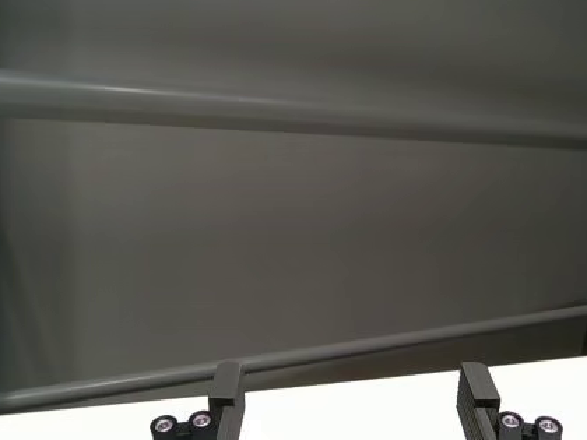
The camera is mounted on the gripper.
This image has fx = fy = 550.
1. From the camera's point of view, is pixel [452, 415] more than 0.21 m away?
Yes
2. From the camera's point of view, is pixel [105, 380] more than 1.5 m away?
No
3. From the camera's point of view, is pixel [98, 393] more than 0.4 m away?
Yes
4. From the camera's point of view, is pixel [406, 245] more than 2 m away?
No
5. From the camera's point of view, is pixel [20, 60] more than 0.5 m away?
Yes
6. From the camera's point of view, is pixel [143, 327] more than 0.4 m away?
Yes
